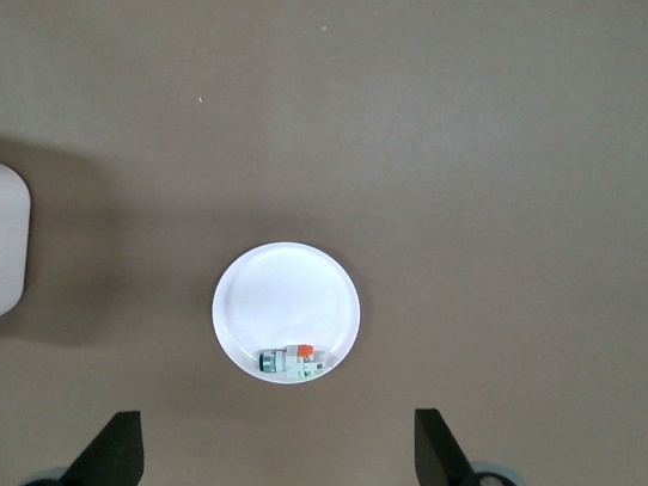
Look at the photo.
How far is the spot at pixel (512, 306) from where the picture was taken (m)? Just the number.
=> 0.591
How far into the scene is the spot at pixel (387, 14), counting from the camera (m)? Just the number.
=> 0.535
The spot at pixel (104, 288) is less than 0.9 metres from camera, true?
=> yes
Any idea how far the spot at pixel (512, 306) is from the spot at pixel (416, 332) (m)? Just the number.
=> 0.125
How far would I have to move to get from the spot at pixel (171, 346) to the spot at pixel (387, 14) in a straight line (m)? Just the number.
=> 0.489
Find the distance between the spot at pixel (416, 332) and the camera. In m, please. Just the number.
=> 0.597
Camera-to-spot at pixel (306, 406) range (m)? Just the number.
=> 0.613
